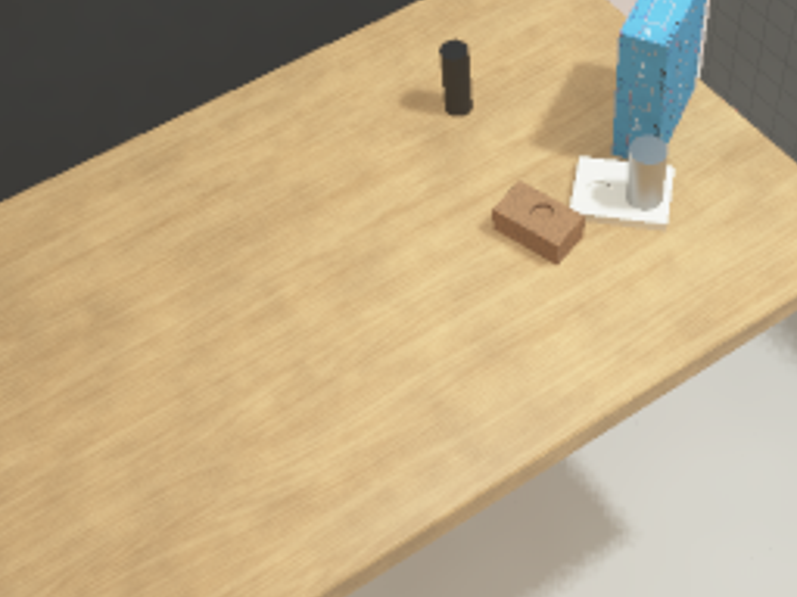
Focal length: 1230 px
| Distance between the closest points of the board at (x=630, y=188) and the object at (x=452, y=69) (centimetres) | 12.2 cm |
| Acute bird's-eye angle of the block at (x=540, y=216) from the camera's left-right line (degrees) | 40° |
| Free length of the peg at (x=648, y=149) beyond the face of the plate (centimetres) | 6.2 cm |
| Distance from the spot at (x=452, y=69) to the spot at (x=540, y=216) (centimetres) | 16.5 cm |
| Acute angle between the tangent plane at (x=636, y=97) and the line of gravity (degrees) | 0° |
